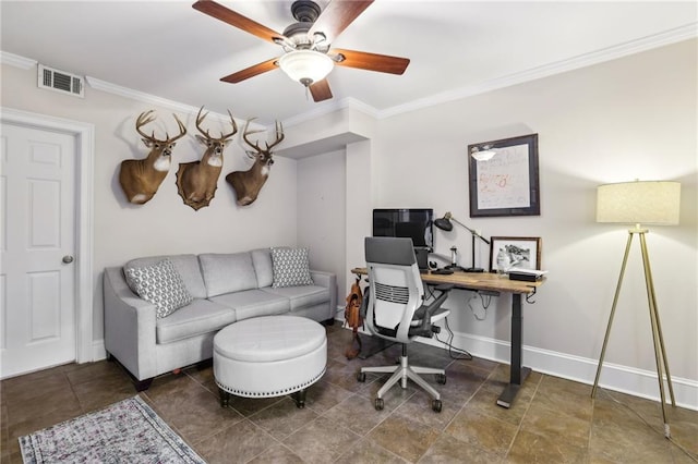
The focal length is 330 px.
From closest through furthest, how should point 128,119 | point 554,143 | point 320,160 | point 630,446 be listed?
point 630,446, point 554,143, point 128,119, point 320,160

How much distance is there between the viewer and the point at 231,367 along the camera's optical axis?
7.00 ft

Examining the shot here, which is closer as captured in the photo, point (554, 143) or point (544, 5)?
point (544, 5)

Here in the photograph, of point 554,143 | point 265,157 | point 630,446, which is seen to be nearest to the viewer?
point 630,446

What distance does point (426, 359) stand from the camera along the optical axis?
3.00 meters

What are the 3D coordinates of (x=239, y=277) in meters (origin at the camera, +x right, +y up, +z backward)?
(-1.23, -0.51, -3.66)

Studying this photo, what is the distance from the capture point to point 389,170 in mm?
3725

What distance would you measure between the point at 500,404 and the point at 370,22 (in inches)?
106

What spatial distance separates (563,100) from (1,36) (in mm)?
4225

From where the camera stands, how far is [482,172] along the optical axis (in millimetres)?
3043

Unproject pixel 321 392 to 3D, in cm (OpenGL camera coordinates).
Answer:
(-21, -119, -241)

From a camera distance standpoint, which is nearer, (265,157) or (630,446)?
(630,446)

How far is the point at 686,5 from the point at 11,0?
406 cm

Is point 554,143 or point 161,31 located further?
point 554,143

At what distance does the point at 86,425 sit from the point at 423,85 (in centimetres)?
362

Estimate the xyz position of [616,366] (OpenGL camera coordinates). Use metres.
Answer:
(2.02, -1.01, -2.46)

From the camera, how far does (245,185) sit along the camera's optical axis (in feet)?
12.8

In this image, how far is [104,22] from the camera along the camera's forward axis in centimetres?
213

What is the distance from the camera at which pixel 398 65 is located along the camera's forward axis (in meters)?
2.03

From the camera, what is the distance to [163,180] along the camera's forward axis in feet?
10.6

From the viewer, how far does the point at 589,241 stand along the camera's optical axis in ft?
8.38

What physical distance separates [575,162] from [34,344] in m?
4.73

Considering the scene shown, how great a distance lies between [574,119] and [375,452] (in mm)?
2804
